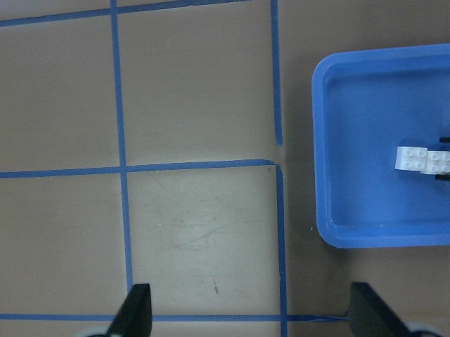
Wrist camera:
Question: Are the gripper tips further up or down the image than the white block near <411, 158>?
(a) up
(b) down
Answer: b

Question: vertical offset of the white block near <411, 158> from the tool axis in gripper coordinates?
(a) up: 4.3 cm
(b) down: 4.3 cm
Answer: a

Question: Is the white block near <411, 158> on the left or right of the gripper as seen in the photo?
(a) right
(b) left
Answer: a

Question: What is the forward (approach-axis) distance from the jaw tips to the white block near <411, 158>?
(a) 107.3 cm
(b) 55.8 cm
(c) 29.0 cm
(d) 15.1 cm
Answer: c

